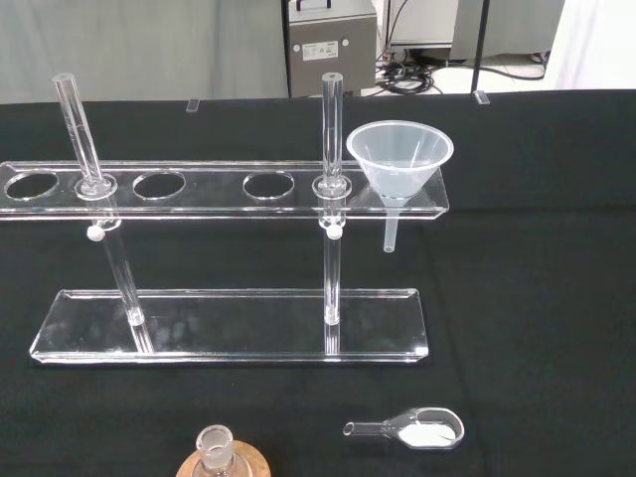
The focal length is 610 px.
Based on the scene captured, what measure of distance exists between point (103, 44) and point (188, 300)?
1.27m

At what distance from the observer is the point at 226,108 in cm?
102.5

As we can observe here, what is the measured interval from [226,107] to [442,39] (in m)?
1.72

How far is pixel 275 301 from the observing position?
0.68 metres

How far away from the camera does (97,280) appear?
0.71 m

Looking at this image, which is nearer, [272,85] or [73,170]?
[73,170]

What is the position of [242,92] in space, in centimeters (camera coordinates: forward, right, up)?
(179.7, -23.1, 43.4)

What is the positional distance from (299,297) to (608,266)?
369mm

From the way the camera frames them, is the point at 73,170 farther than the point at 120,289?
No

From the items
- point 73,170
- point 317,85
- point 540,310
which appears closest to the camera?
point 73,170

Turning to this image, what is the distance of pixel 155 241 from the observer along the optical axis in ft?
2.49

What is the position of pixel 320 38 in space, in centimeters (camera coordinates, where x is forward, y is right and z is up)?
(211.2, -0.2, 69.9)

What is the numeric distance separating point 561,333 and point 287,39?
128.3 centimetres

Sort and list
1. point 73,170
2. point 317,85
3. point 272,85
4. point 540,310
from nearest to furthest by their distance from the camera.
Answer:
point 73,170
point 540,310
point 272,85
point 317,85

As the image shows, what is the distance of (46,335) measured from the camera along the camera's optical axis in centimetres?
64.2

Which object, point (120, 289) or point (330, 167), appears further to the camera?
point (120, 289)

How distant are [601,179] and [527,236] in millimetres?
185

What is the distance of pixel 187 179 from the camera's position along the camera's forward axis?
0.55 meters

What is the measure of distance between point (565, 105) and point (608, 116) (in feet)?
0.23

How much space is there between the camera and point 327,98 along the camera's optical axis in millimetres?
475

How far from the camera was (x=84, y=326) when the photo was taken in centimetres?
65.0

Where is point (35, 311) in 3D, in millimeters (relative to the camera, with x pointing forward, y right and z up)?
(670, -312, -79)

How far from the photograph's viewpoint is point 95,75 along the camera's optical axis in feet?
5.74
